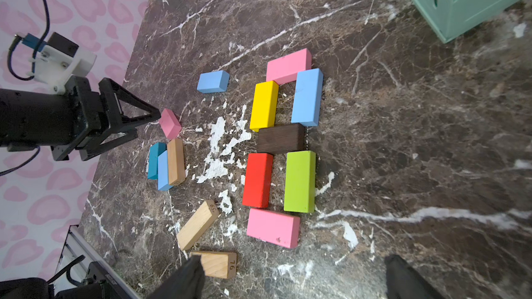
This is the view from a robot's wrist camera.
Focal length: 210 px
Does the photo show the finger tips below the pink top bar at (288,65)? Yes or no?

Yes

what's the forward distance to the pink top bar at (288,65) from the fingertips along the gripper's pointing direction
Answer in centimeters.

21.7 cm

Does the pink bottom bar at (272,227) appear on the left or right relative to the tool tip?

Left

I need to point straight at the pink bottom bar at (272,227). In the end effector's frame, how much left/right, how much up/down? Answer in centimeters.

Left 2.3 cm and down 8.4 cm

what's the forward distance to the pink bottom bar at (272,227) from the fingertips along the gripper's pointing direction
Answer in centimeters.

10.3 cm

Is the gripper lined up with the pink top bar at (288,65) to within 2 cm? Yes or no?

No

